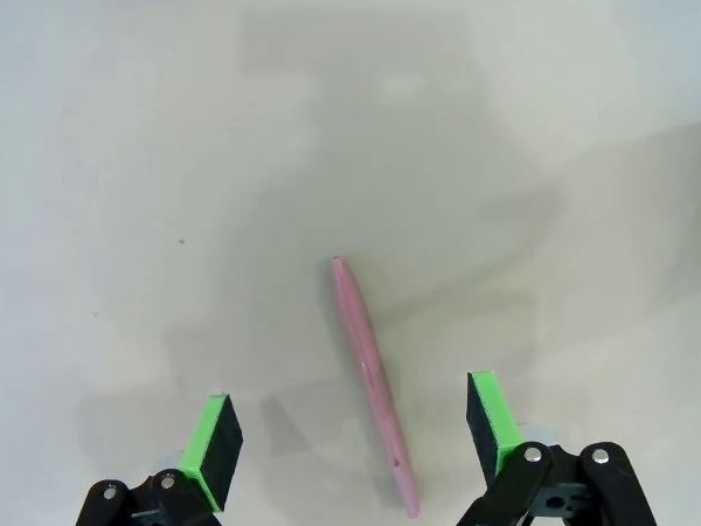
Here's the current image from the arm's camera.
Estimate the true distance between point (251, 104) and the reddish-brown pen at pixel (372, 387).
Roughly 4.8 inches.
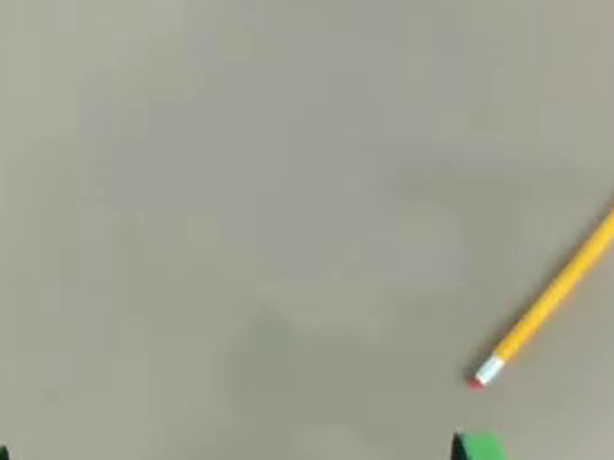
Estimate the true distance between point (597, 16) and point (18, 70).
Roughly 10.4 inches.
